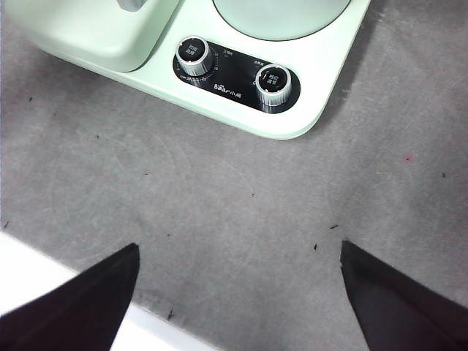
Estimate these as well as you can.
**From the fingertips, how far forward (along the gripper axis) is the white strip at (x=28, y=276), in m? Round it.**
The white strip at (x=28, y=276): 0.19 m.

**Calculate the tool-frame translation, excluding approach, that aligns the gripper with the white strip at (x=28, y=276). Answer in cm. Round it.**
Go 23 cm to the left and 16 cm down.

